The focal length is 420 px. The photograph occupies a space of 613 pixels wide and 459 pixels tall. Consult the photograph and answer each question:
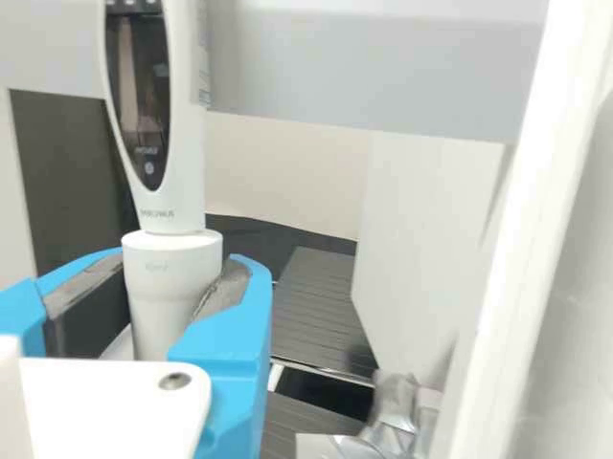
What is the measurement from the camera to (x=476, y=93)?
0.14 m

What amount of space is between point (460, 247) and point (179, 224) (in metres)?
0.20

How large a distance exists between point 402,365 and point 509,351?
0.731ft

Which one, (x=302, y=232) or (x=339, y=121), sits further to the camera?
(x=302, y=232)

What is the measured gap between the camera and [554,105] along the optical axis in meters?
0.13

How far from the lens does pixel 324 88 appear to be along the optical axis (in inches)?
6.18

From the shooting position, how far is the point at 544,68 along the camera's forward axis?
0.13m

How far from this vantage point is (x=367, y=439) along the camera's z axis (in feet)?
0.94

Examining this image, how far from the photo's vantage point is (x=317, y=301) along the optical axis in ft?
1.99

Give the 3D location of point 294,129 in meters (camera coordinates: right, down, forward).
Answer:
(-0.038, -0.241, 1.006)

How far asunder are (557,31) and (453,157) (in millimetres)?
147

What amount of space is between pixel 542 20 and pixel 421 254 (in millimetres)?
213

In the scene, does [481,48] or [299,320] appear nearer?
[481,48]

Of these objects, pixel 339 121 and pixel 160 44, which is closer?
pixel 160 44

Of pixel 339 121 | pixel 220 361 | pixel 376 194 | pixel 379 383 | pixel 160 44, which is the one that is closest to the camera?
pixel 220 361

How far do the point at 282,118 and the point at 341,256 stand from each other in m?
0.56

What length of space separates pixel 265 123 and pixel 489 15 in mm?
921

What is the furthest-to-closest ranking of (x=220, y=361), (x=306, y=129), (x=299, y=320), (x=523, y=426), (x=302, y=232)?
(x=302, y=232), (x=306, y=129), (x=299, y=320), (x=523, y=426), (x=220, y=361)

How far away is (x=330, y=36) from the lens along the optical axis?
15.1cm

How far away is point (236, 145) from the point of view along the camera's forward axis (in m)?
1.07

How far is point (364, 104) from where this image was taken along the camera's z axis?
15.5cm

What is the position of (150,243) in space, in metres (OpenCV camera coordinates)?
(-0.042, 0.004, 0.110)

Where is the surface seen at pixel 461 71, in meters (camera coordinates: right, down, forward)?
(0.051, -0.054, 0.143)
